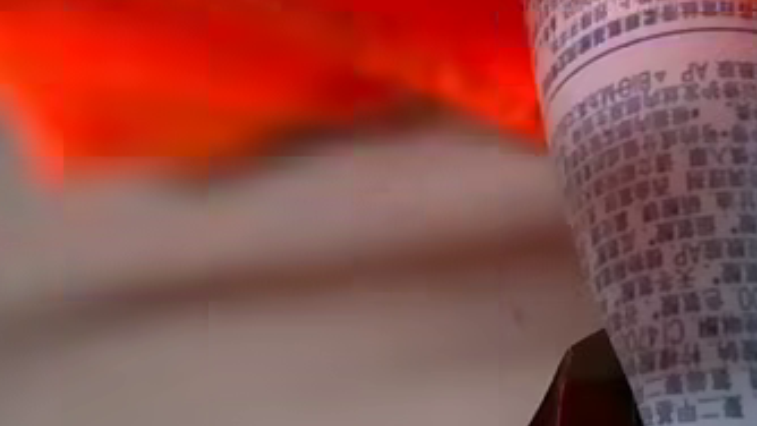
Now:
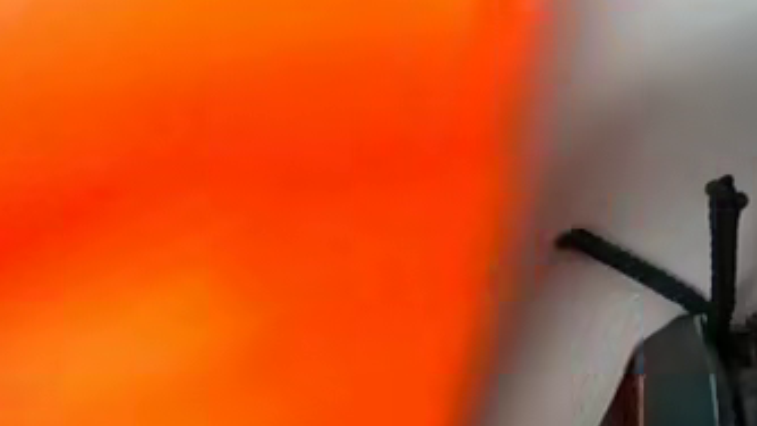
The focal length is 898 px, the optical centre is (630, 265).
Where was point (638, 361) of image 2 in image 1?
on the gripper
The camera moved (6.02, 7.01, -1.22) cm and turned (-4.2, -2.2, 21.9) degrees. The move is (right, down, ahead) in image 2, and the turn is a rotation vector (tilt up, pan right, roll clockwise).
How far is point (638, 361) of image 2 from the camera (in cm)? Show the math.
Same point in image 1: it moves with the camera, so can't triangulate
Depth by eye ≈ 7.9 cm
